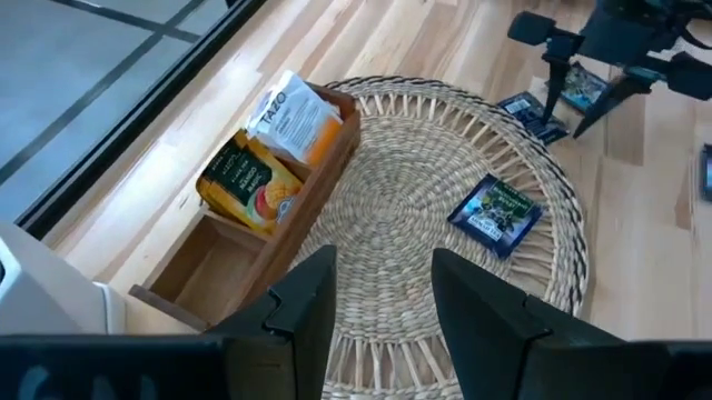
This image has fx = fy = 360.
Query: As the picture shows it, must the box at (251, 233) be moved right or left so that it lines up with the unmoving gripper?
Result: right
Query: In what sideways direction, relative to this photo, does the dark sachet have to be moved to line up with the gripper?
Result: left
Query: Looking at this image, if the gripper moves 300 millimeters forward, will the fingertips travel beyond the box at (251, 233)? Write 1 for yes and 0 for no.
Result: 1
